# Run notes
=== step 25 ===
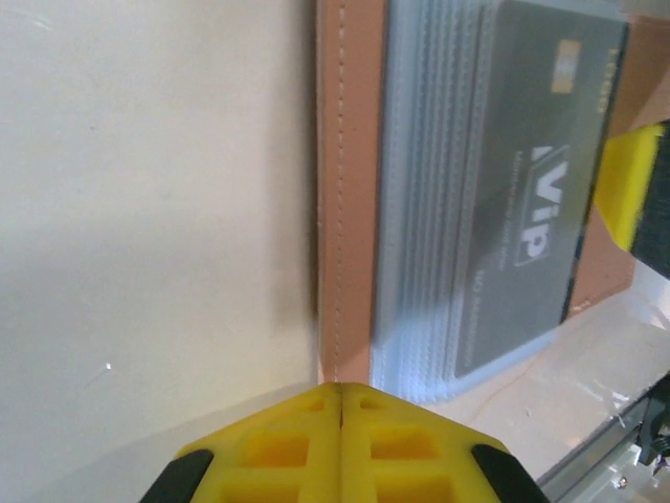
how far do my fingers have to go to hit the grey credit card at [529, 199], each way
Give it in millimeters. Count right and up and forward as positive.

+49, +37, +34

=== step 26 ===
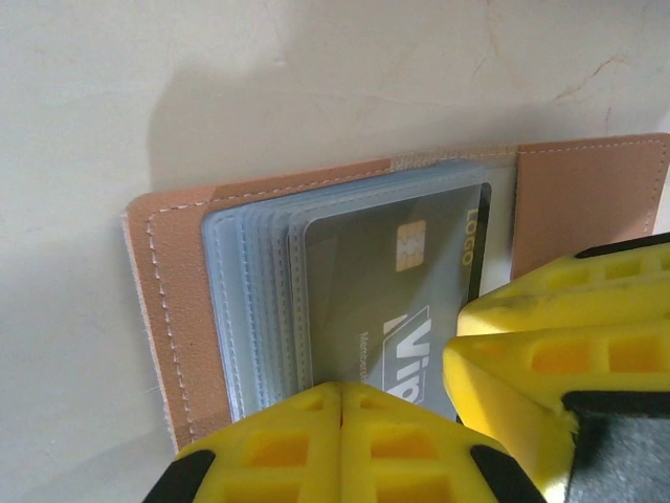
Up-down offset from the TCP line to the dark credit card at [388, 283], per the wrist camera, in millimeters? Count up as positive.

+25

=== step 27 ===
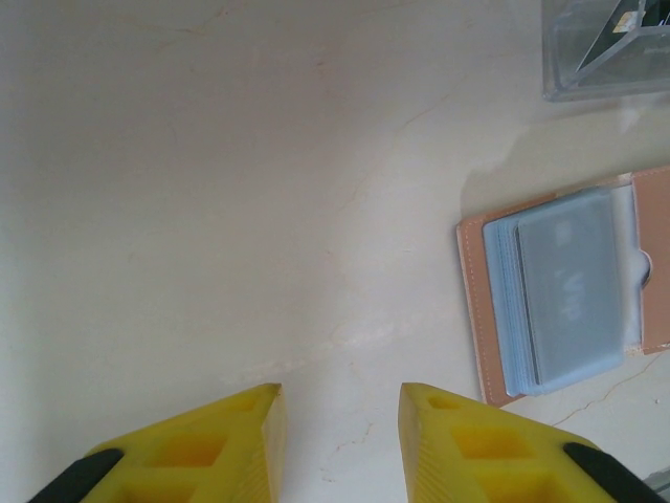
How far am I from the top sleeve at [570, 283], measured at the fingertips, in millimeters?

161

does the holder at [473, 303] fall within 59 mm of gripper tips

No

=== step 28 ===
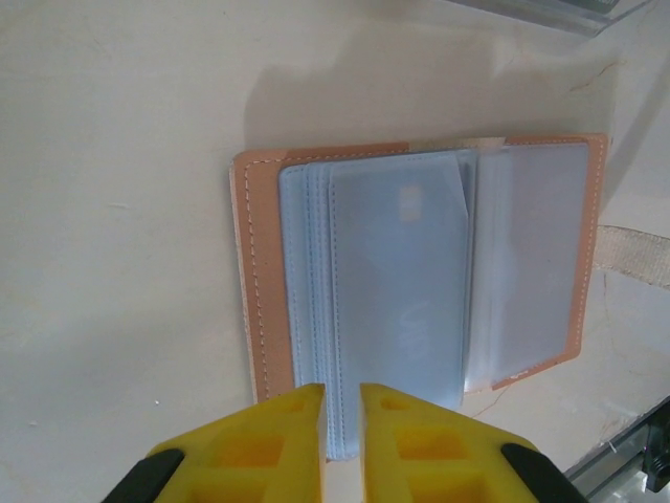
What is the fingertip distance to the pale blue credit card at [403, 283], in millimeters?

47

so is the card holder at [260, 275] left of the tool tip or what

Yes

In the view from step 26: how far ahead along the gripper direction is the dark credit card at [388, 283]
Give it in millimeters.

11

